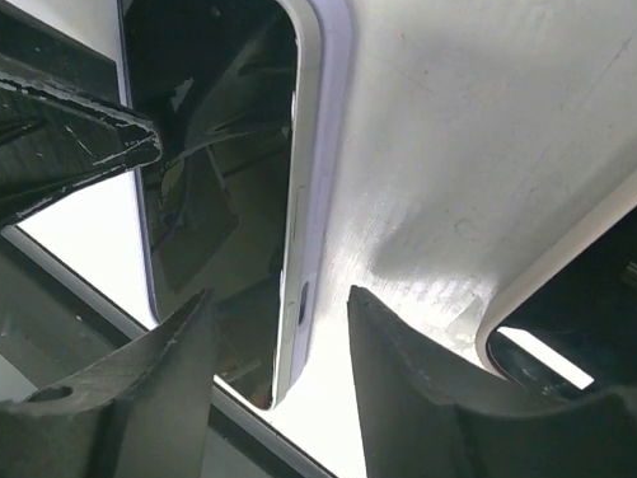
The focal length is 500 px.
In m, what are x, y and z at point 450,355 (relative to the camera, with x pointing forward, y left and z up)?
(0.094, -0.025, -0.022)

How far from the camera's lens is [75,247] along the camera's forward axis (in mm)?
243

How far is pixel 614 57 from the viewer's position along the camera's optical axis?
0.100 meters

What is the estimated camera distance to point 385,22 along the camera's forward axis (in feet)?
0.386

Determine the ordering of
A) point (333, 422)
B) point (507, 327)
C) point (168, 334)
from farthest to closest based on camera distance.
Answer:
1. point (333, 422)
2. point (507, 327)
3. point (168, 334)

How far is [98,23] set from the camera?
163mm

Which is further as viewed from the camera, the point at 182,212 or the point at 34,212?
the point at 182,212

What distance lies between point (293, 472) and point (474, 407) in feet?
0.669

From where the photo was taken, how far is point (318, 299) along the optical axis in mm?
172

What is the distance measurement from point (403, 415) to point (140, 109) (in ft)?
0.413

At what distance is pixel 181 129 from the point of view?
0.152 metres

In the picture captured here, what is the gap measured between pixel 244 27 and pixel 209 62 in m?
0.017

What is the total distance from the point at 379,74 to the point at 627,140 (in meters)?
0.056

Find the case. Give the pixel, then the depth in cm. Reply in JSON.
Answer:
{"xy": [331, 118], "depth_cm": 13.7}

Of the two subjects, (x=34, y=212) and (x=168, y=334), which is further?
(x=34, y=212)

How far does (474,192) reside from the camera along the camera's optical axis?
127 mm

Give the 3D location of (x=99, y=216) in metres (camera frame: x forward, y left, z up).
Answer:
(0.218, 0.099, 0.010)

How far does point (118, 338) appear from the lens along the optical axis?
10.55 inches
